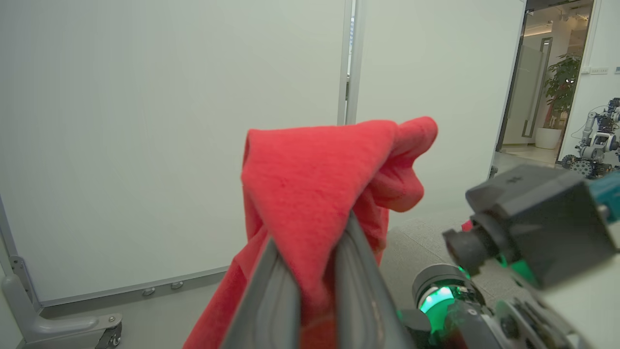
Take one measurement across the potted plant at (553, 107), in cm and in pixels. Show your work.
Physical size ≈ 154.7 cm
Edges: (545, 148), (566, 53)
Size in the image = √((566 − 545)² + (148 − 53)²) = 97 px
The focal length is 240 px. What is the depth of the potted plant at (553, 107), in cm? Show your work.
Distance from the camera = focal length × physical size / size in the image = 240 × 154.7 / 97 = 382.8 cm
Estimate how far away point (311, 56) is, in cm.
78.3
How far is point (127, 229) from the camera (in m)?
0.68
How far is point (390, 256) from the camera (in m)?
0.64
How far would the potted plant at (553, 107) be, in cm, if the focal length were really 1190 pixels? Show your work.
Distance from the camera = focal length × physical size / size in the image = 1190 × 154.7 / 97 = 1897.9 cm
